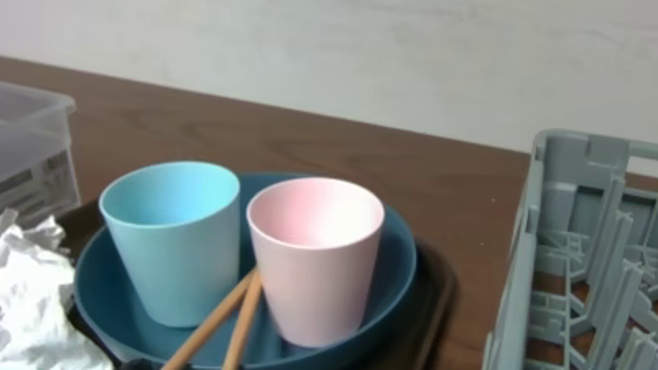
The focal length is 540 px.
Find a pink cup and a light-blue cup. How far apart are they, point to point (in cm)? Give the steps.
Pink cup: pixel (316, 214), depth ≈ 32.7 cm
Light-blue cup: pixel (170, 206), depth ≈ 33.2 cm
Difference in the image plane ≈ 9.3 cm
Depth difference = 33.2 − 32.7 = 0.5 cm
Distance = √(difference in the image plane² + depth difference²) = √(9.3² + 0.5²) = 9.3 cm
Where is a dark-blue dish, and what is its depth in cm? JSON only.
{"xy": [283, 367], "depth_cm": 26.6}
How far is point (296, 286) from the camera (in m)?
0.281
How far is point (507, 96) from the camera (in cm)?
58.0
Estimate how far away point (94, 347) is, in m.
0.288
